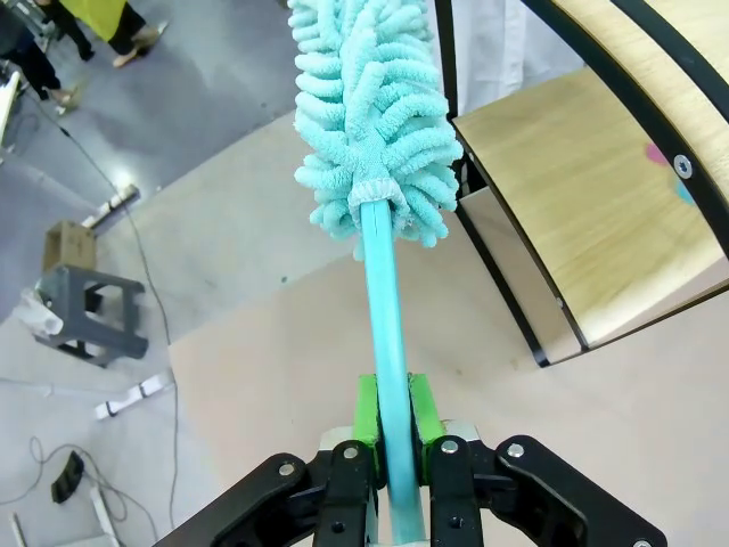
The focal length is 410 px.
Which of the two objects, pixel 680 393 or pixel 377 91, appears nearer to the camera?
pixel 377 91

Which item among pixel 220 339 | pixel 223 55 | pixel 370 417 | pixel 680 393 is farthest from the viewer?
pixel 223 55

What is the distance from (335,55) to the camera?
0.448 ft

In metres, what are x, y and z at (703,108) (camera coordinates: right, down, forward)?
(0.099, -0.051, 0.085)

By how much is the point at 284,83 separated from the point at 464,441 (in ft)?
6.266

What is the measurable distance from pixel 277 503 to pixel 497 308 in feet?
1.204

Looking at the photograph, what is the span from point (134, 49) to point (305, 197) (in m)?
1.840

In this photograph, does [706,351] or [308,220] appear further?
[308,220]

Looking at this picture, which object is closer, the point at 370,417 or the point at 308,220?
the point at 370,417

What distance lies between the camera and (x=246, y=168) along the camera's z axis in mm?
1655

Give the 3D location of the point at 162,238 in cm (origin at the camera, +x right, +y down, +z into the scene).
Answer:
(-92.1, -18.7, 168.2)

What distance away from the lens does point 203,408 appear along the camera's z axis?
459mm

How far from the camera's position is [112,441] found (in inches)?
56.58

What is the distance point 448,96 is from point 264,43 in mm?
1979

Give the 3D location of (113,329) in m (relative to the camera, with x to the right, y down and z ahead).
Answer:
(-0.994, 0.191, 1.389)

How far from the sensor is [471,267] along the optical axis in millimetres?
438

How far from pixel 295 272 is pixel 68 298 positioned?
860 millimetres

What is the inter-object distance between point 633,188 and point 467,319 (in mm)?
218

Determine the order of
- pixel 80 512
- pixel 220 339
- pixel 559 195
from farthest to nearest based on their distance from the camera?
pixel 80 512
pixel 220 339
pixel 559 195

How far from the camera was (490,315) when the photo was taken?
0.420 m

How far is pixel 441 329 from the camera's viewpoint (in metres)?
0.426

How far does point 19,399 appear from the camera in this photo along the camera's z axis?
5.401 ft

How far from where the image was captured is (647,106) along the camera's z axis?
0.098 meters
